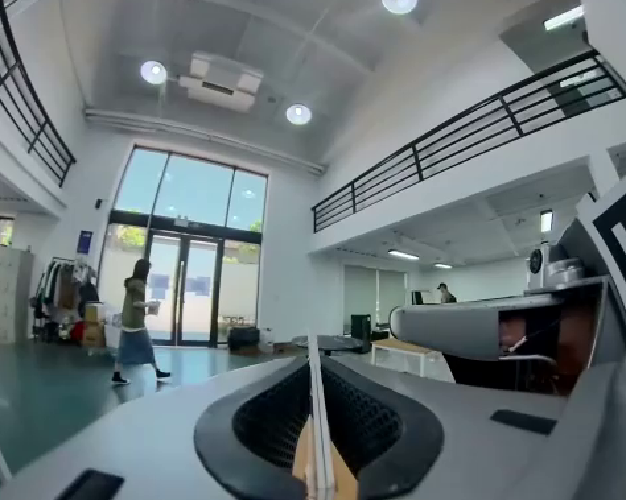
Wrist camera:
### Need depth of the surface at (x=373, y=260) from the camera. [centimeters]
625.0 cm.

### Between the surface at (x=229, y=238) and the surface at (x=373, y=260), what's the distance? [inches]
170.6 in.

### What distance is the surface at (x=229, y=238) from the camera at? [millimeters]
4318 mm.

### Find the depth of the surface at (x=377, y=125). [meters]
3.646 m.

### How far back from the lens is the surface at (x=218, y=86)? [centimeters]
271.5 cm.

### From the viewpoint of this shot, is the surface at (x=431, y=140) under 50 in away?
No.

